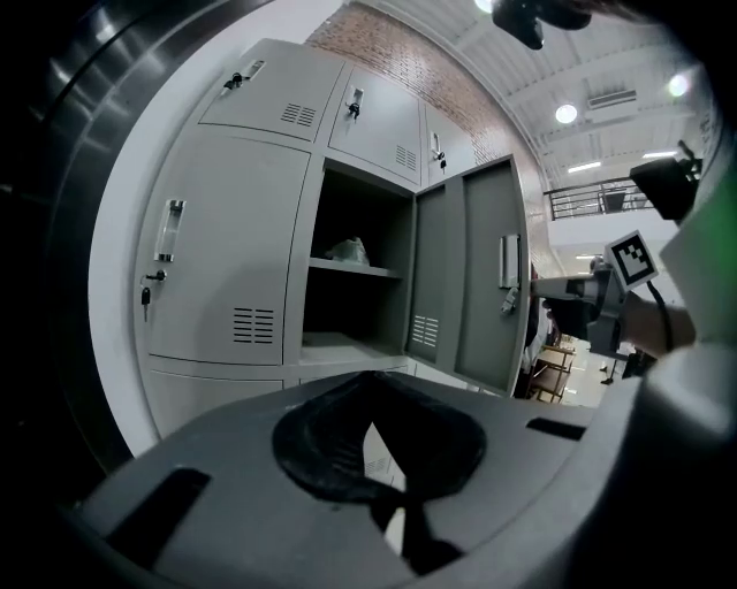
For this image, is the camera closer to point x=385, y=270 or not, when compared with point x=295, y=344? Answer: no
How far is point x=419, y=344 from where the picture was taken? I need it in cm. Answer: 40.2 centimeters
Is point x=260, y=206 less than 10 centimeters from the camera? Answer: no
